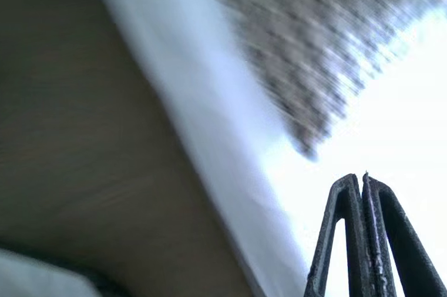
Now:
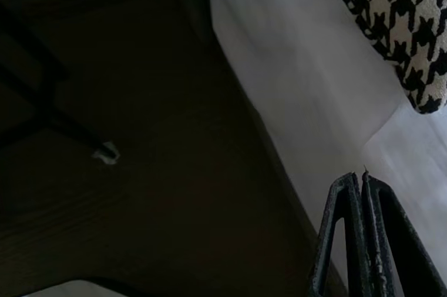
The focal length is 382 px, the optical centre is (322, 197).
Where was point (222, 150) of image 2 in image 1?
[118, 99]
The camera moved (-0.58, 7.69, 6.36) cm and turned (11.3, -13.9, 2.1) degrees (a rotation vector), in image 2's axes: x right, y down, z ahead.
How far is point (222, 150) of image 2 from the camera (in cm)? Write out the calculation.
Same point in image 1: (118, 99)
Lens distortion: small
Without the rotation = (118, 99) rotated by (-11.3, 13.9, -2.1) degrees = (227, 187)
Parallax in y = 187 - 150 = 37 px
Pixels from centre = 187 - 197 = -10 px
Depth = (focal length * move down - pixels from centre * move ahead) / parallax = (382 * 7.69 - (-10) * 6.36) / 37 = (2937.58 - (-63.6)) / 37 = 3001.18 / 37 = 81.1 cm
